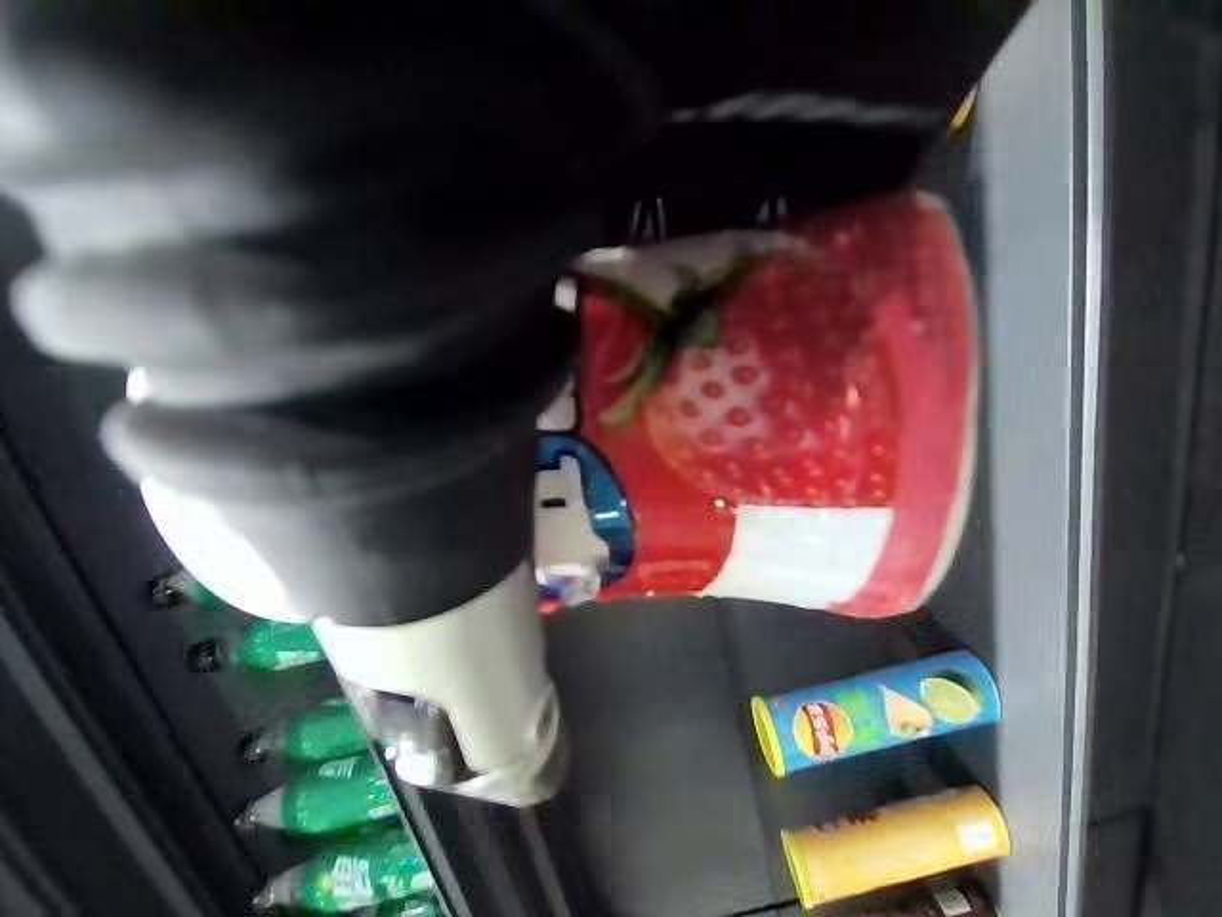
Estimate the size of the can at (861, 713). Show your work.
Actual size ≈ 20.3 cm
Endpoints: (758, 739), (993, 680)
Apparent size = √((993 − 758)² + (739 − 680)²) = 242 px
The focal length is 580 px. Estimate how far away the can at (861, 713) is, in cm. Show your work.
Depth = focal length × actual size ÷ apparent size = 580 × 20.3 ÷ 242 = 48.7 cm
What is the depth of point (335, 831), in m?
0.552
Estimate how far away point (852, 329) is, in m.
0.083
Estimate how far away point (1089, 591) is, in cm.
37.0
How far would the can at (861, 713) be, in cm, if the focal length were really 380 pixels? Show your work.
Depth = focal length × actual size ÷ apparent size = 380 × 20.3 ÷ 242 = 31.9 cm
